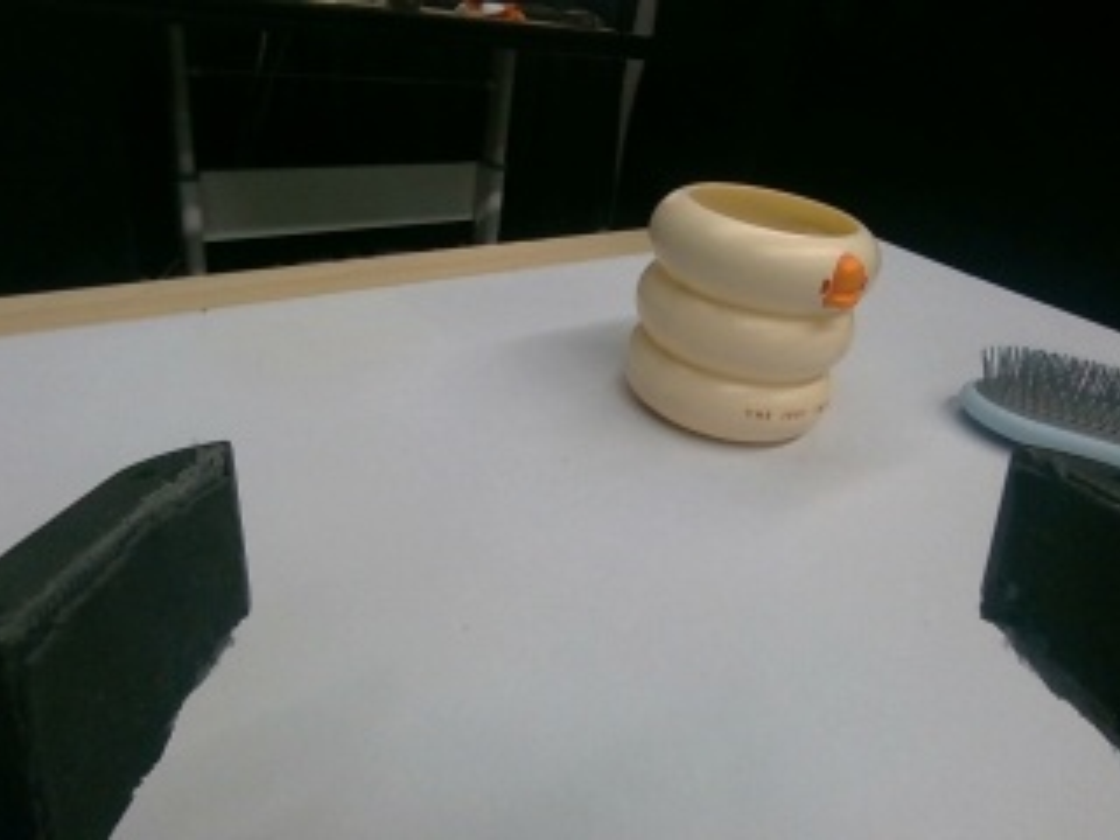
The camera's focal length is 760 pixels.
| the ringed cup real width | 9.6 centimetres |
